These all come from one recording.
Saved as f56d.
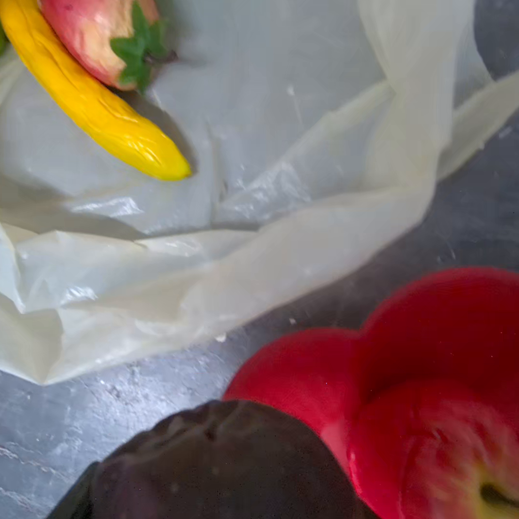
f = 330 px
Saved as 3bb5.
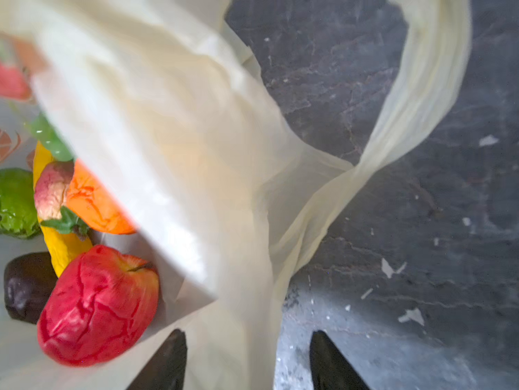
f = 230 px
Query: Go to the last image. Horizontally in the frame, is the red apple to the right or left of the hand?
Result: left
